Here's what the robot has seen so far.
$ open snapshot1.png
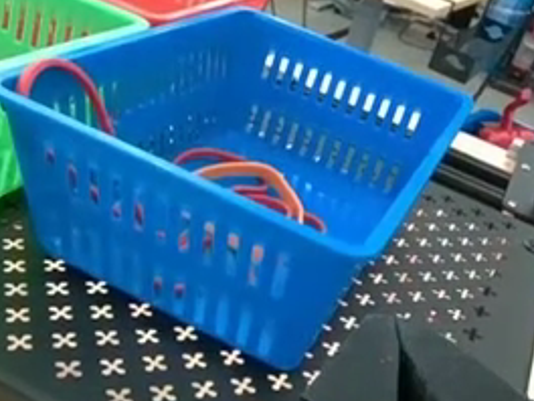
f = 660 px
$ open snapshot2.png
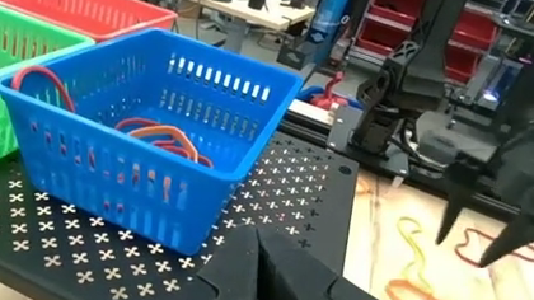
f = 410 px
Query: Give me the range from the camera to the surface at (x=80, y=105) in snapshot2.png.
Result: 0.219 m
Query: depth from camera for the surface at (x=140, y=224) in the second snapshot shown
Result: 0.181 m
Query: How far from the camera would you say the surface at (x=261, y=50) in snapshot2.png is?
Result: 3.481 m
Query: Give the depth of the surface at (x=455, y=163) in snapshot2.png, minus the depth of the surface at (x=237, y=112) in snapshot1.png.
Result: 0.103 m
